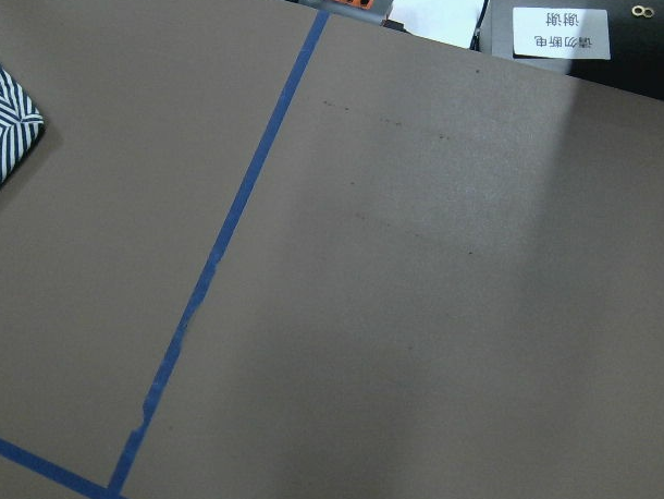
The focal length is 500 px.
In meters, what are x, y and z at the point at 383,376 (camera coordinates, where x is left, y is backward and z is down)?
(-0.036, -0.348, 0.087)

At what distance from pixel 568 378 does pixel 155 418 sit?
28.4 cm

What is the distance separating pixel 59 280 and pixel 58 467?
0.133 m

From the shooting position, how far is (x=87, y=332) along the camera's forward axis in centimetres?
37.0

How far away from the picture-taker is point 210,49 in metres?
0.419

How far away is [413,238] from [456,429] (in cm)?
13.4

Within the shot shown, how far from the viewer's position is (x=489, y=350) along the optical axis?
0.347 meters

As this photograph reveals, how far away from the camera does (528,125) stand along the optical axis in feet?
1.259

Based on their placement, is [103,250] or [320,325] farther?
[103,250]

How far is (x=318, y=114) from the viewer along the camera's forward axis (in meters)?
0.398

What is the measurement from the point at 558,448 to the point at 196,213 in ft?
0.992

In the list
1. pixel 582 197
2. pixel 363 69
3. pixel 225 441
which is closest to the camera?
pixel 225 441

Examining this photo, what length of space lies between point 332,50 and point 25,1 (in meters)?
0.285

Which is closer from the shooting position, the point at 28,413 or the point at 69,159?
the point at 28,413

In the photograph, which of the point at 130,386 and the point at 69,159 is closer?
the point at 130,386

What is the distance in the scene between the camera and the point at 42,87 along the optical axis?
42.4 centimetres

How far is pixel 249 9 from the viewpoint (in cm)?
42.6

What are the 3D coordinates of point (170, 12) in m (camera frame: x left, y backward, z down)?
(0.140, -0.431, -0.205)

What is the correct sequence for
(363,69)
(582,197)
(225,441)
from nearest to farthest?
(225,441), (582,197), (363,69)

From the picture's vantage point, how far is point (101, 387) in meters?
0.360

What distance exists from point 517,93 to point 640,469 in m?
0.275

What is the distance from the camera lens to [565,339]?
1.134 feet

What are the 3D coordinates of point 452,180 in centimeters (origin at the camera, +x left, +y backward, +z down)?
(-9.0, -37.8, -5.2)
